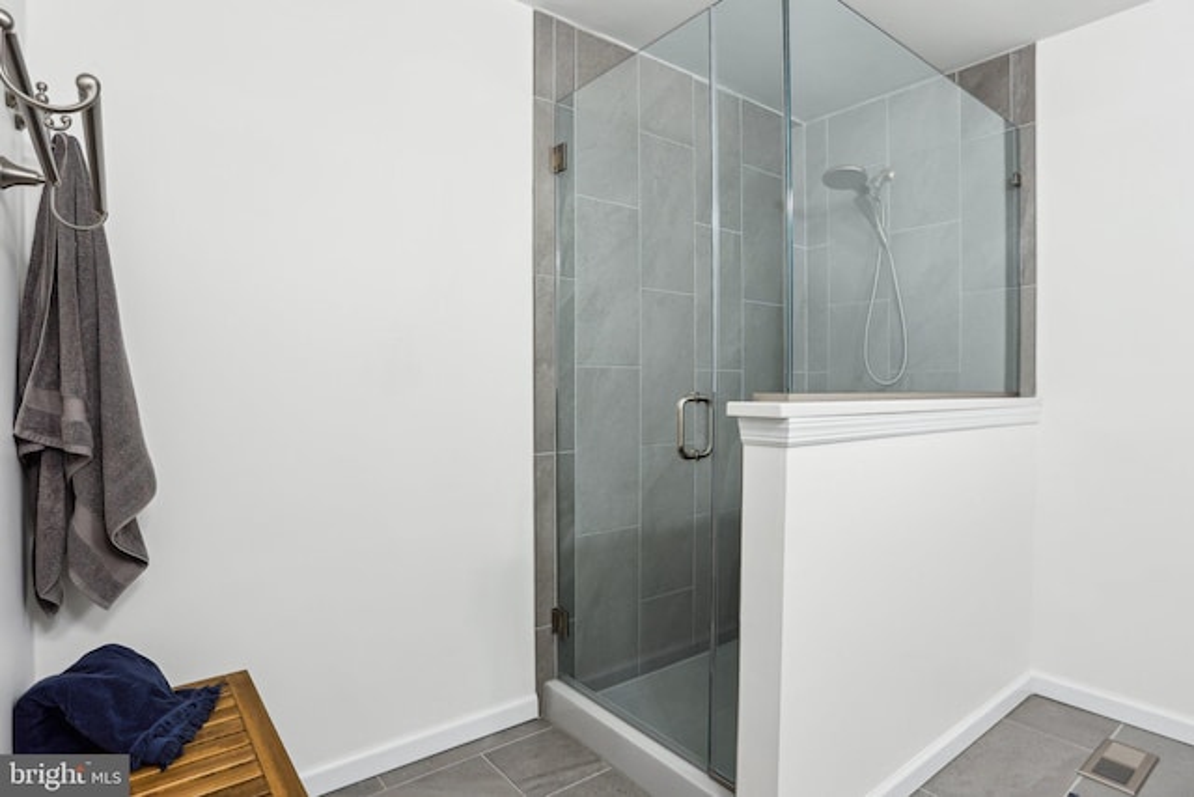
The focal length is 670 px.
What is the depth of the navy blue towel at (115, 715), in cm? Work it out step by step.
Opposite edges: (20, 696), (205, 723)
True size: about 33.4 cm
Apparent size = sqrt((205 - 20)^2 + (723 - 696)^2) = 187 px
Distance = focal length * true size / apparent size = 670 * 33.4 / 187 = 119.7 cm
